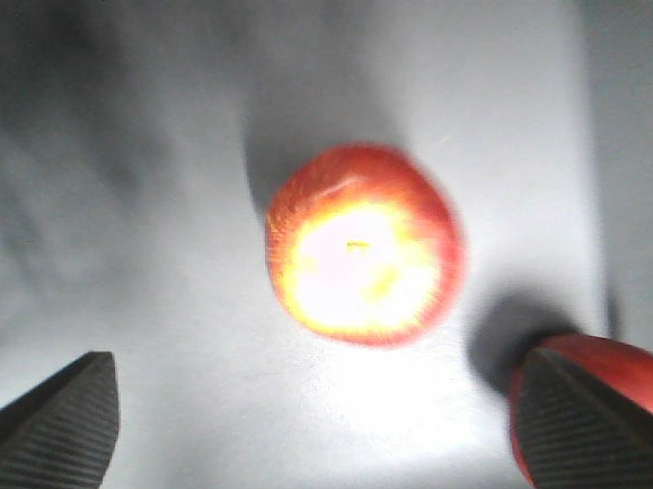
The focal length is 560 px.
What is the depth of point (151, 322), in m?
0.26
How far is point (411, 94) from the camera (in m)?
0.24
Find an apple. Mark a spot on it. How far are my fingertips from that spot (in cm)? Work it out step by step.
Where the fingertips would meet: at (318, 392), depth ≈ 12.0 cm
Apple: at (363, 247), depth ≈ 17.6 cm
Forward = object depth - fingertip depth = 17.6 - 12.0 = 5.6 cm
Right of the fingertips ≈ 1.4 cm
Down from the fingertips ≈ -3.2 cm
Total distance = sqrt(forward^2 + right^2 + down^2) = sqrt(5.6^2 + 1.4^2 + (-3.2)^2) = 6.6 cm
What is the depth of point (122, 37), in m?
0.24
